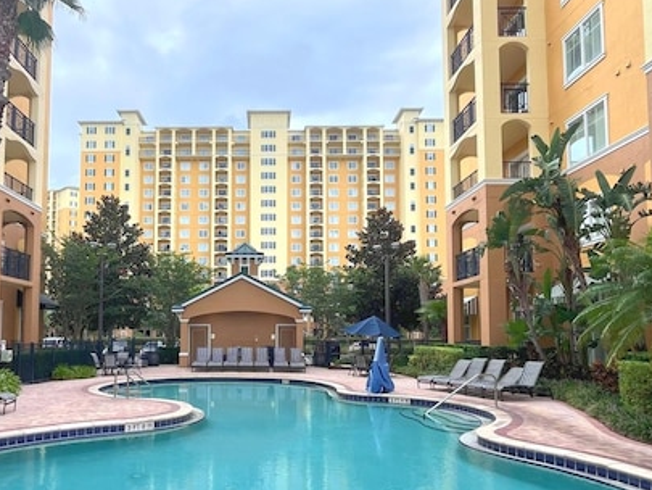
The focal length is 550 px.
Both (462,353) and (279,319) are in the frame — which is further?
(279,319)

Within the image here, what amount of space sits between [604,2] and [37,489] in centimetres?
1980

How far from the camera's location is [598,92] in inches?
737

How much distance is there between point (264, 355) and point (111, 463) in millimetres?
18773

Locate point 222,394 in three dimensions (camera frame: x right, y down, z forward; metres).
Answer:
(-3.62, 5.24, 18.70)

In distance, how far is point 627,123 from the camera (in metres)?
17.2

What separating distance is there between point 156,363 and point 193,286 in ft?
32.3

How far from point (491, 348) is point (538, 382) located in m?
2.65

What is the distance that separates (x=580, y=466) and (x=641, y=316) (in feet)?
9.37

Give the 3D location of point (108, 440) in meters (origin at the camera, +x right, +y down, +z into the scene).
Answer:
(-4.20, 3.79, 9.95)

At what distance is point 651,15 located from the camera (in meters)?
13.5

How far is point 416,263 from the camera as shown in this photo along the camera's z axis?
142 ft

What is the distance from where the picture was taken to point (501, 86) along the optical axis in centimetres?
2209

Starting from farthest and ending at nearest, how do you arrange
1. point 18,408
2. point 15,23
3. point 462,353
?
point 462,353 > point 15,23 > point 18,408

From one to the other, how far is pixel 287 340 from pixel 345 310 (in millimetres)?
13348

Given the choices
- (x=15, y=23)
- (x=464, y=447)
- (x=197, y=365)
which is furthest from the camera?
(x=197, y=365)

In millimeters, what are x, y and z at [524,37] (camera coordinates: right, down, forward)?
(6963, -7330, 21985)

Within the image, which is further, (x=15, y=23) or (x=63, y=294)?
(x=63, y=294)

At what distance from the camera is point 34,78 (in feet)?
74.3

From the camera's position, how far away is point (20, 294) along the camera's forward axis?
23.2 meters

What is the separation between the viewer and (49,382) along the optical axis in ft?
61.5

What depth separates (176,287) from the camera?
117ft

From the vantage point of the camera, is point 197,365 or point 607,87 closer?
point 607,87
